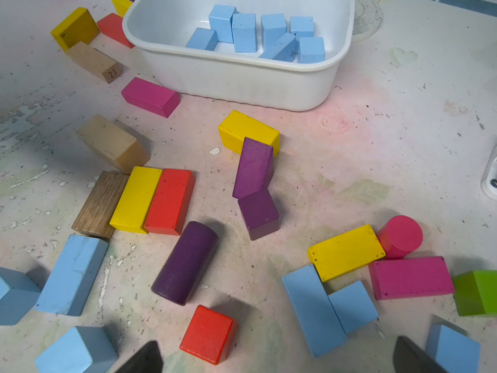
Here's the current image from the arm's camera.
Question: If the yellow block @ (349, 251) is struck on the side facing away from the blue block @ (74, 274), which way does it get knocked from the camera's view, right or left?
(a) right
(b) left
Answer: (b)

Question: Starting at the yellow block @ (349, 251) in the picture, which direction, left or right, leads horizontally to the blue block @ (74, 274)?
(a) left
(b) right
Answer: (a)

